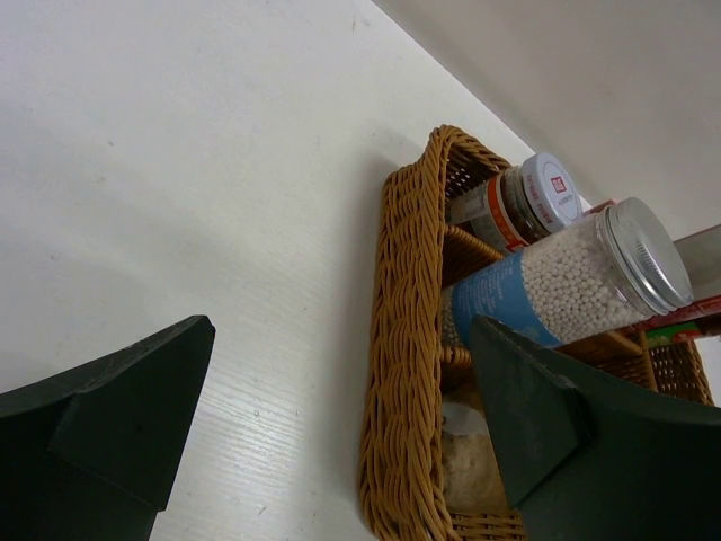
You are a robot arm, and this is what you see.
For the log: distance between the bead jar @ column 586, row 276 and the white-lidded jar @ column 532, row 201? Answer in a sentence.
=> That's roughly 9.4 centimeters.
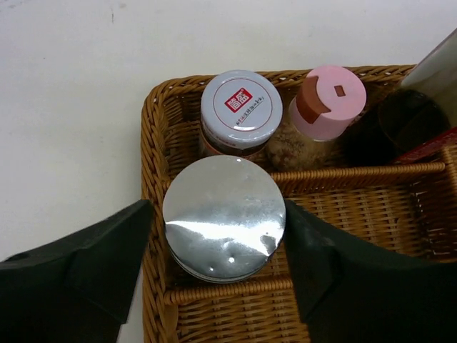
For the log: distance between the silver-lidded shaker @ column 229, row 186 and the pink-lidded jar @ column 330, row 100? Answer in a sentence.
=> That's roughly 11.5 centimeters.
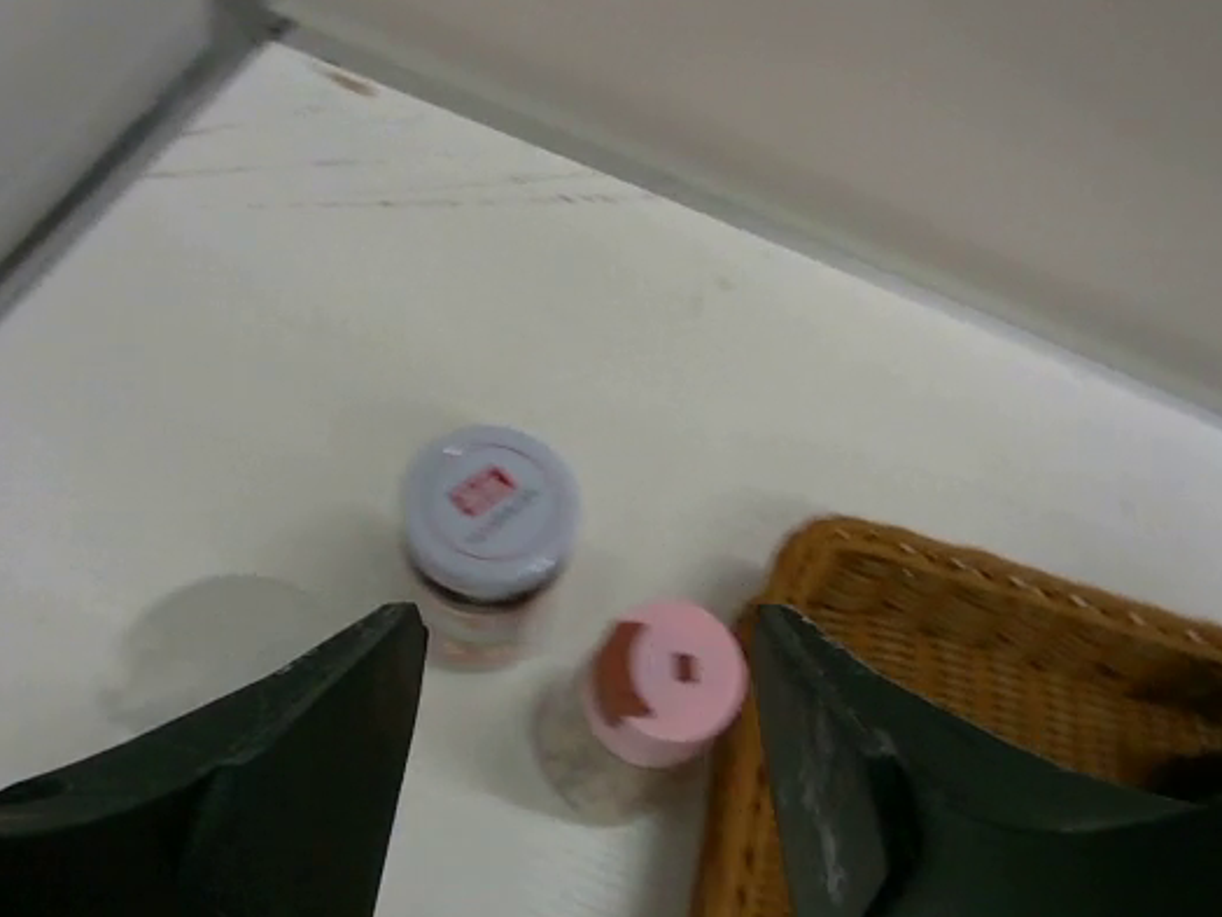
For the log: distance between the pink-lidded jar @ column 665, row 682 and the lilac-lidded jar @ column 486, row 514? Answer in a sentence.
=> That's roughly 8.3 centimeters.
